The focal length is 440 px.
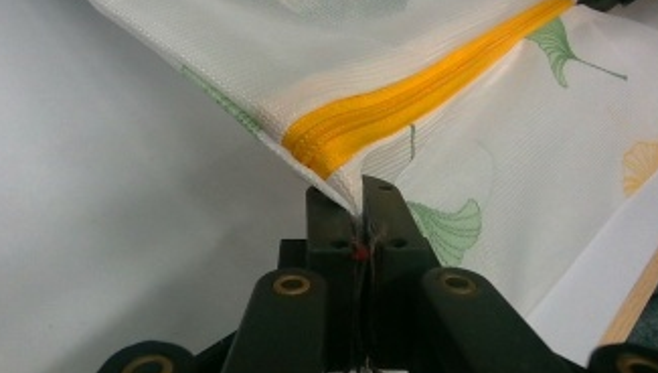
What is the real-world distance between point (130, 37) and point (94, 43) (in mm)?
13

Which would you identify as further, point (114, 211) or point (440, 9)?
point (440, 9)

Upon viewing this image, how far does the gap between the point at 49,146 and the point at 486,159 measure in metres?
0.164

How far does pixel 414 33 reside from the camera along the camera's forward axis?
0.648 feet

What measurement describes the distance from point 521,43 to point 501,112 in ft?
0.173

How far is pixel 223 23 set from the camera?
153mm

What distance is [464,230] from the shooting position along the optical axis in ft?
0.554

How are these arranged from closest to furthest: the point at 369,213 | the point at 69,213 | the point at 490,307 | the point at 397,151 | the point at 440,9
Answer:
the point at 490,307 → the point at 369,213 → the point at 69,213 → the point at 397,151 → the point at 440,9

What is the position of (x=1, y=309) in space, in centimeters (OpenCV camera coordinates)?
(-8.9, 3.3, 11.3)

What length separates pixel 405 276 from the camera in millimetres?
78

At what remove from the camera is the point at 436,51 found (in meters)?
0.197

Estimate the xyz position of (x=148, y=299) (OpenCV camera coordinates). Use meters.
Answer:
(-0.054, 0.033, 0.127)

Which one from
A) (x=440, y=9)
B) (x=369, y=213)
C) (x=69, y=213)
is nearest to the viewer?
(x=369, y=213)

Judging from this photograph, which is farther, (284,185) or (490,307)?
(284,185)

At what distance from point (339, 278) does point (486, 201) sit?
0.117 metres

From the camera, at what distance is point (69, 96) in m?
0.143

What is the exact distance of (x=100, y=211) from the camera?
132 millimetres

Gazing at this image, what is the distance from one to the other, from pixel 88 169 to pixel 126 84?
0.034 m

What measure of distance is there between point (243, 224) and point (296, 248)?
57mm

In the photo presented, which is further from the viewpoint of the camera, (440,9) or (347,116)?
(440,9)

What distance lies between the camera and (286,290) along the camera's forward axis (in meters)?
0.070

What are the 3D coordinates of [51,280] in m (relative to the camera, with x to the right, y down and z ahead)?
(-0.079, 0.027, 0.120)

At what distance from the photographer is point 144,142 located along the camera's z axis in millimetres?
145
